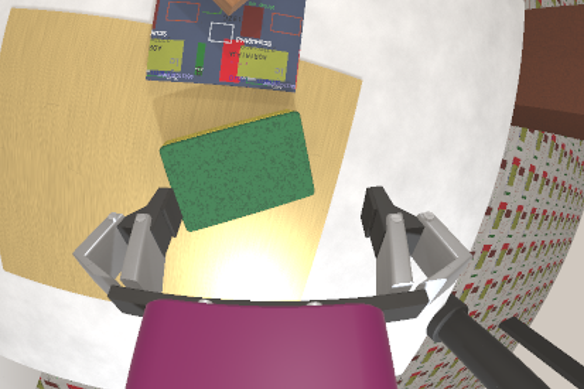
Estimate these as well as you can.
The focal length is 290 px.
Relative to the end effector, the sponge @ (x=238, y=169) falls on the left.
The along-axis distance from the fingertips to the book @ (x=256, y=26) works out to 15 cm.
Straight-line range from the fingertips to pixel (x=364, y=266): 25 cm.
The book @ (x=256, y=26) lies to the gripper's left.
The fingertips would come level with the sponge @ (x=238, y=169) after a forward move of 8 cm.
